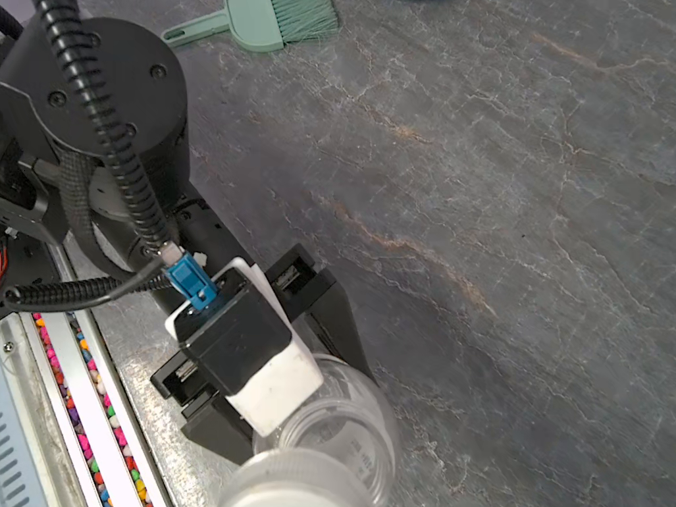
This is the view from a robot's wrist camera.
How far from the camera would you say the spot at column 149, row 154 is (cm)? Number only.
16.1
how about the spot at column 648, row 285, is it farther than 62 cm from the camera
No
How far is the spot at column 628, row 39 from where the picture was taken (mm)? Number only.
492
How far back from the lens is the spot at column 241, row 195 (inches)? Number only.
17.0
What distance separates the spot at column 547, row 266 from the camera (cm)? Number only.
39.8
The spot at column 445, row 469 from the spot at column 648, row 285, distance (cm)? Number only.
21.7
